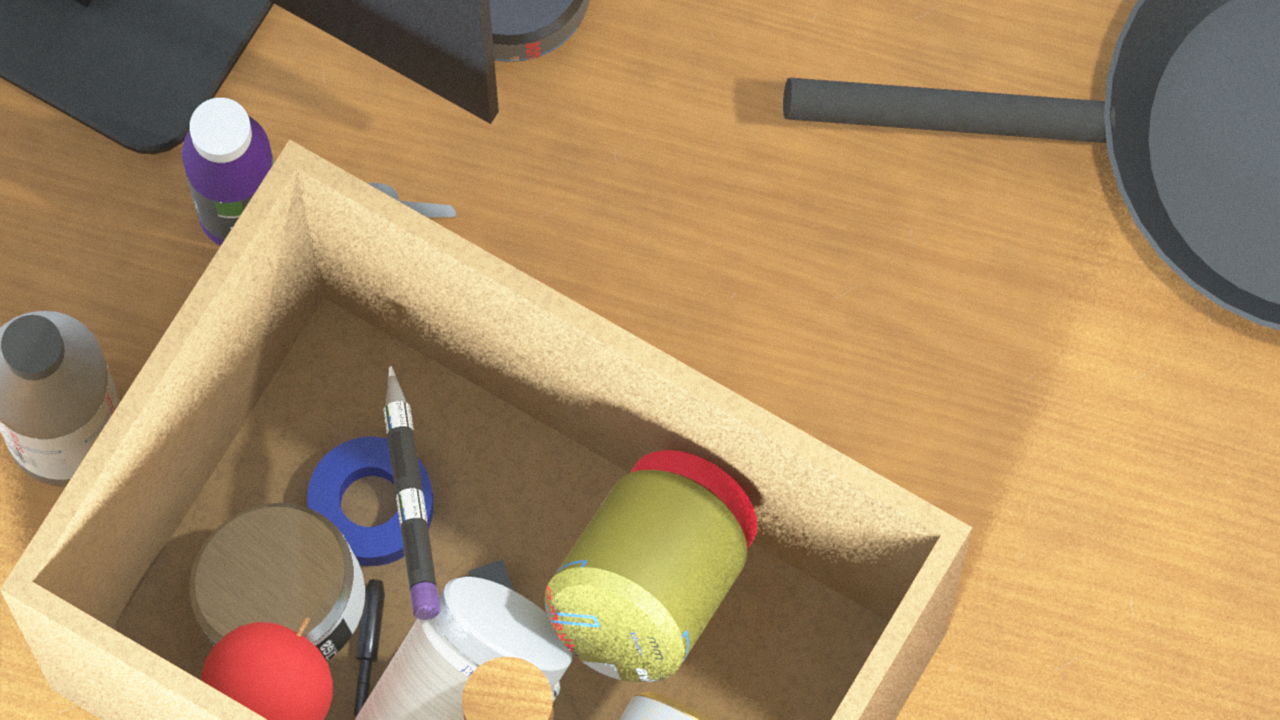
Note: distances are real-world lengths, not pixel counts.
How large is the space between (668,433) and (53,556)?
1.038ft

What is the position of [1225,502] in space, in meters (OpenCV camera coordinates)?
(0.303, 0.074, 2.706)

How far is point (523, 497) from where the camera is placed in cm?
270.5

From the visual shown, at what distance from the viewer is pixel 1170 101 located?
108.76 inches

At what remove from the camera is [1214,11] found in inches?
109.31

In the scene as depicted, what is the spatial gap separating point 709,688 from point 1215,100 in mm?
416

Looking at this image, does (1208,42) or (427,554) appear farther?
(1208,42)

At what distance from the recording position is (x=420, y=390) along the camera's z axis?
8.926 feet

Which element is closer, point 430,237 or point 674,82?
point 430,237

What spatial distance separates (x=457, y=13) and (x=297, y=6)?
164 mm

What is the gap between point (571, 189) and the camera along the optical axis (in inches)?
108.43

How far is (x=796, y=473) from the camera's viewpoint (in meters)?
2.521

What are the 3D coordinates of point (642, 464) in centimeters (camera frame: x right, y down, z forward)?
(0.1, 5.2, 258.2)

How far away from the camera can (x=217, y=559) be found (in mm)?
2643

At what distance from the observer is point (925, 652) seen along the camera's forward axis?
262.2 centimetres

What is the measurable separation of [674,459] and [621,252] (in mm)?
204

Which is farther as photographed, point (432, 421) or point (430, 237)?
point (432, 421)
